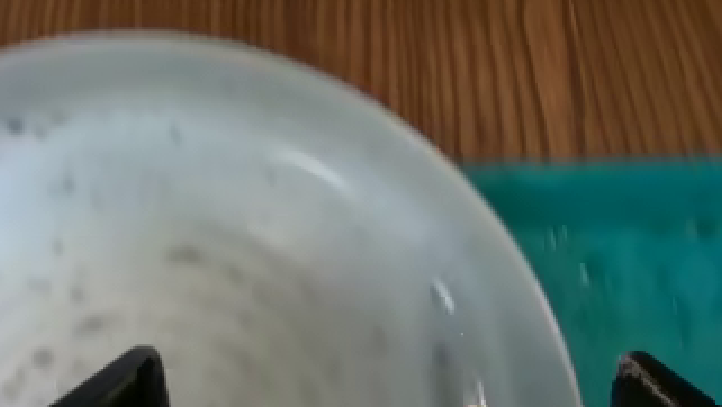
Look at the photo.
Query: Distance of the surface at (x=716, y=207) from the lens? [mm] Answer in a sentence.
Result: I'd say 187 mm.
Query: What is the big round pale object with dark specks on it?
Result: It looks like a plate.
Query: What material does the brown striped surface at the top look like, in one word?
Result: Wood
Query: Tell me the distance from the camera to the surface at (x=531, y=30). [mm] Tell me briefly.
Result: 201 mm or so.
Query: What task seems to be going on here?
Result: The gripper seems to be reaching over a speckled plate, perhaps to pick it up or clean it, but the exact task isn't clear.
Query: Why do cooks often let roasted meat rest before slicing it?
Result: Resting helps the meat keep more of its juices when it is cut.
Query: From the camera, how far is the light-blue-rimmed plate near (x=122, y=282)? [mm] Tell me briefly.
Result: 176 mm.
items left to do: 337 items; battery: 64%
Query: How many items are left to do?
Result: There are 337 items left to do.
